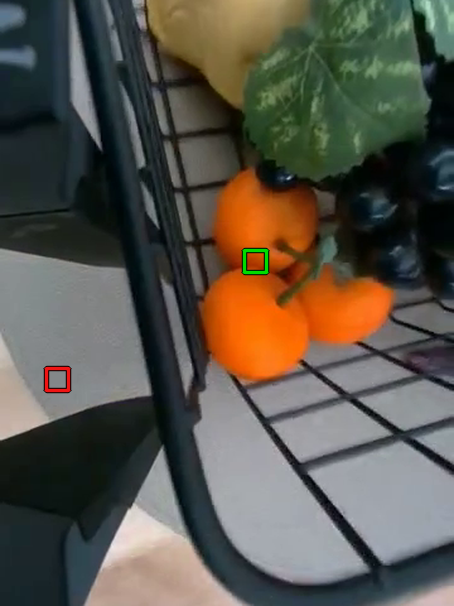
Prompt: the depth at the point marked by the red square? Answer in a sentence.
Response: The point marked by the red square lies at roughly 6.6 inches from the camera.

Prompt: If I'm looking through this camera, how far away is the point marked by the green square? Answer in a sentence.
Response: From where the picture was taken, the point marked by the green square is about 6.2 inches away.

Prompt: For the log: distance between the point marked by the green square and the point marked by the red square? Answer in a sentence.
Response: The 3D distance between the point marked by the green square and the point marked by the red square comes to 3.8 inches.

